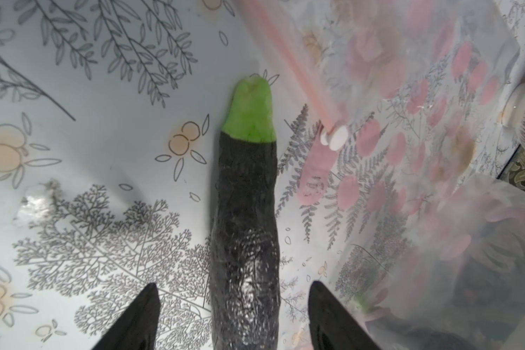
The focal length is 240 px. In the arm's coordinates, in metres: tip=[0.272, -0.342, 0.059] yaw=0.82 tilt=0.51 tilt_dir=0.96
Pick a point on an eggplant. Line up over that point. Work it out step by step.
Eggplant: at (246, 222)
Where the gripper would land: (195, 232)
Offset right in the image ≈ 0.015 m
Offset up in the image ≈ 0.017 m
Image right, in the arm's axes = (cos(yaw), sin(yaw)) = (cos(0.82), sin(0.82)) = (0.682, 0.731)
Image up, in the arm's axes = (-sin(yaw), cos(yaw)) = (-0.731, 0.682)
Move = offset right · image right + offset up · image up = 0.015 · (0.682, 0.731) + 0.017 · (-0.731, 0.682) = (-0.002, 0.023) m
New position = tip + move = (0.272, -0.342) + (-0.002, 0.023) = (0.270, -0.319) m
Distance to move = √((-0.002)² + 0.023²) = 0.023 m
Lined up before moving (within 0.02 m)? 0.023 ≥ 0.02, so no
